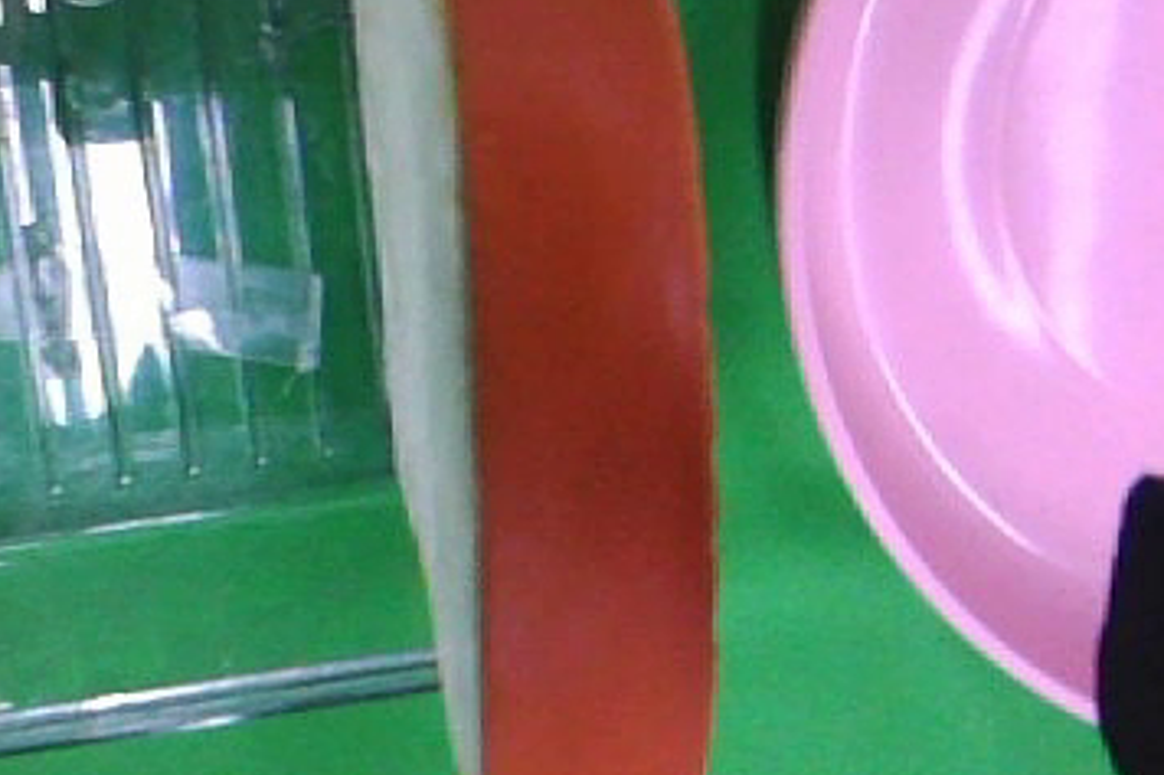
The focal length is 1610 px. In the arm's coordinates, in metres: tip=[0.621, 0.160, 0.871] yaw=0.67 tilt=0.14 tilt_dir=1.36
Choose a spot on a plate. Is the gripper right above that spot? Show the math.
Plate: pixel (1142, 152)
Where the gripper would land: (452, 582)
Gap right in the image: about 0.129 m
Gap up in the image: about -0.004 m
Image right, in the arm's axes = (cos(yaw), sin(yaw)) = (cos(0.67), sin(0.67)) = (0.784, 0.621)
Image up, in the arm's axes = (-sin(yaw), cos(yaw)) = (-0.621, 0.784)
Move = gap right * image right + gap up * image up = 0.129 * (0.784, 0.621) + (-0.004) * (-0.621, 0.784) = (0.104, 0.077) m
New position = tip + move = (0.621, 0.160) + (0.104, 0.077) = (0.725, 0.237) m
Distance to move = sqrt(0.104^2 + 0.077^2) = 0.129 m
Lined up (within 0.02 m)? 0.129 >= 0.02, so no
